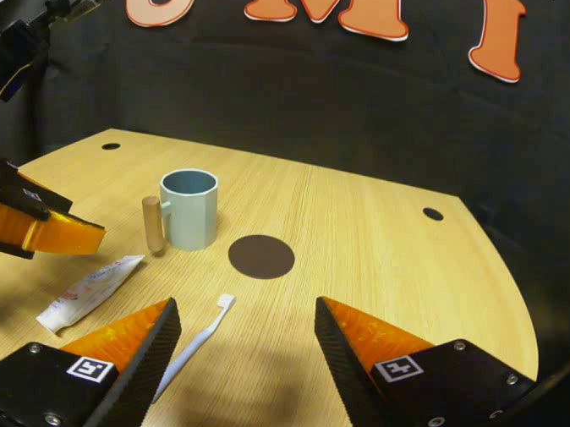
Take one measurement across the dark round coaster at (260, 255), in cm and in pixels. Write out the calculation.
Real size ≈ 9.0 cm
Opposite edges: (229, 253), (294, 260)
Apparent size = √((294 - 229)² + (260 - 253)²) = 65 px
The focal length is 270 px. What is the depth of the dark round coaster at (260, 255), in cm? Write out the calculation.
Depth = focal length × real size / apparent size = 270 × 9.0 / 65 = 37.4 cm
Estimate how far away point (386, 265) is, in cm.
34.6
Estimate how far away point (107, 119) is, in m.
0.907
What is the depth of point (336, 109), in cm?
59.1
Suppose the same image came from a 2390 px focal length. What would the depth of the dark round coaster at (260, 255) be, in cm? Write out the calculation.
Depth = focal length × real size / apparent size = 2390 × 9.0 / 65 = 330.9 cm
